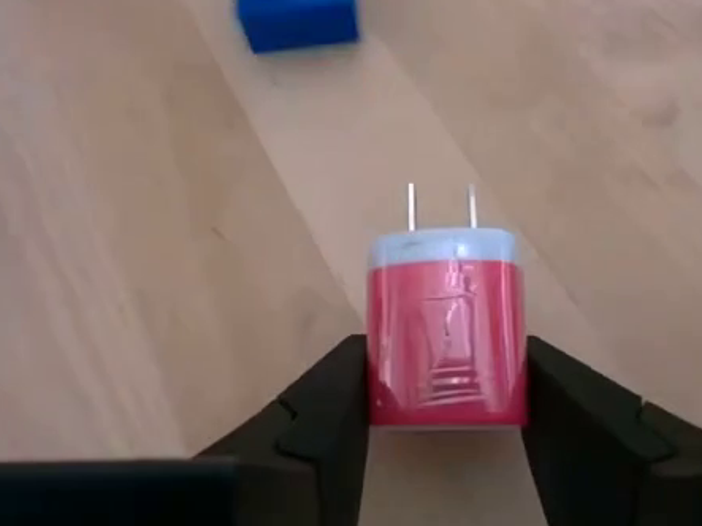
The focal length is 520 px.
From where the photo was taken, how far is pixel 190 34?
16.9 cm

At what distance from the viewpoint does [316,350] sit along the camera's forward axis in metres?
0.124

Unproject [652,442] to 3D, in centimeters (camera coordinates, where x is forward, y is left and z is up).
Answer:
(5.9, -3.7, -2.2)

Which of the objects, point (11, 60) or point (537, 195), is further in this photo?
point (11, 60)

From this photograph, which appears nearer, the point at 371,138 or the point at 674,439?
the point at 674,439

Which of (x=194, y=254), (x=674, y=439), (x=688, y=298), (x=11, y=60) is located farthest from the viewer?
(x=11, y=60)

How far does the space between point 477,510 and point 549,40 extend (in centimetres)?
13.3

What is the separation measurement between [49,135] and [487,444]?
0.151m

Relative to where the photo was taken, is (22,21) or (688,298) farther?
(22,21)

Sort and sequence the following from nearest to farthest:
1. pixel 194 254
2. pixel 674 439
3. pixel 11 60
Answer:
pixel 674 439 → pixel 194 254 → pixel 11 60

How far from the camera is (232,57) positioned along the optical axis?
6.44 inches

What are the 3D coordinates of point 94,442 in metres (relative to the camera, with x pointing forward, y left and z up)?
(0.122, 0.059, -0.041)

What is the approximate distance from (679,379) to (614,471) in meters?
0.063

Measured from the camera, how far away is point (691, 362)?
111mm

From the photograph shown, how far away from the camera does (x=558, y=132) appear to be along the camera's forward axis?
13.9cm

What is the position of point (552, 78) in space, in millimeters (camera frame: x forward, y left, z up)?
(147, -59, 54)

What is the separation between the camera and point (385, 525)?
107 millimetres

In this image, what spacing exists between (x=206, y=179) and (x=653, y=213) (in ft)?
0.394

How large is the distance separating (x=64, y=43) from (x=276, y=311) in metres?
0.120

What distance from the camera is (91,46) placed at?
17.2 centimetres

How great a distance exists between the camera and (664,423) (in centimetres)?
6.4

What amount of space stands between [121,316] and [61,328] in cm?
1.5

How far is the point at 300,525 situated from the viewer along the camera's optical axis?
0.178 feet
